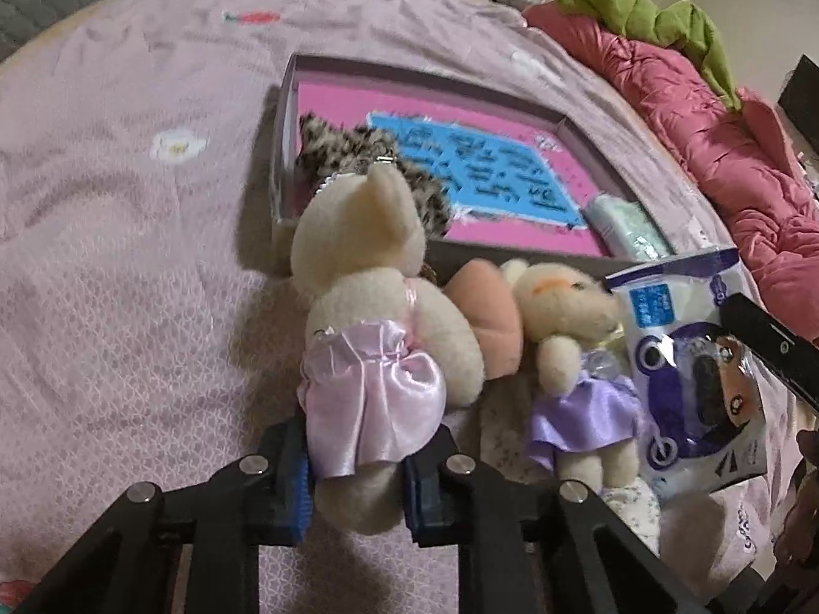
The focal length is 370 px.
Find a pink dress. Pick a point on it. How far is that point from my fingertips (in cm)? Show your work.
Where the fingertips would meet: pixel (358, 394), depth: about 13.1 cm
Pink dress: pixel (375, 334), depth: about 9.1 cm
Ahead = object depth - fingertip depth = 9.1 - 13.1 = -4.0 cm
Right of the fingertips: about 0.4 cm
Down from the fingertips: about -2.6 cm
Distance = sqrt(ahead^2 + right^2 + down^2) = sqrt((-4.0)^2 + 0.4^2 + (-2.6)^2) = 4.8 cm
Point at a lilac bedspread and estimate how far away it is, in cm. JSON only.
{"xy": [89, 249], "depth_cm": 14.4}
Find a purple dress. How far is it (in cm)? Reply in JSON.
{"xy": [588, 416], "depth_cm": 10.9}
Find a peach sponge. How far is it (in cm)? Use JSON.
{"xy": [488, 322], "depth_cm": 12.7}
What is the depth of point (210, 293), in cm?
14.7
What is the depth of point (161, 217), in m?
0.170
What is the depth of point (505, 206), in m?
0.239
